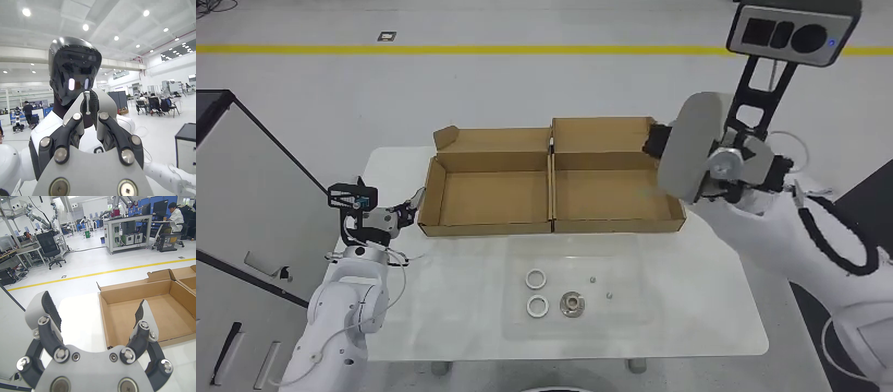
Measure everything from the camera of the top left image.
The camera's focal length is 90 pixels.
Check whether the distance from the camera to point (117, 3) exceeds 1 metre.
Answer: yes
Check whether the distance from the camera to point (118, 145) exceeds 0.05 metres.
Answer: yes
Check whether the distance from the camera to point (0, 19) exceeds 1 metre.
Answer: yes
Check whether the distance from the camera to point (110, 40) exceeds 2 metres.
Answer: yes
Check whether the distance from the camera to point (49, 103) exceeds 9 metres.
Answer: no
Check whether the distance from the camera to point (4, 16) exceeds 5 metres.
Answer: no
